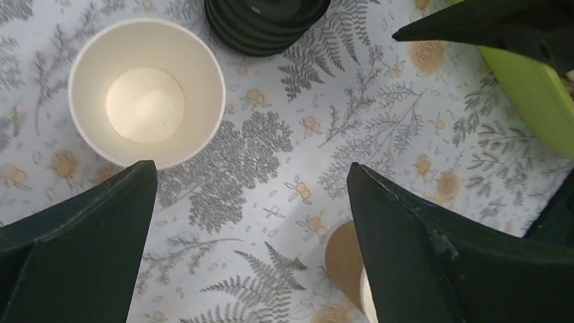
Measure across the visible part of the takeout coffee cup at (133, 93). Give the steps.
Real size ≈ 8.7 cm
Edge pixels: (69, 93), (224, 93)
Size in the image = 224 - 69 = 155 px
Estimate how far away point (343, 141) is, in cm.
37.4
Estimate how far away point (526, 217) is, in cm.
43.9
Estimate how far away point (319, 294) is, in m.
0.362
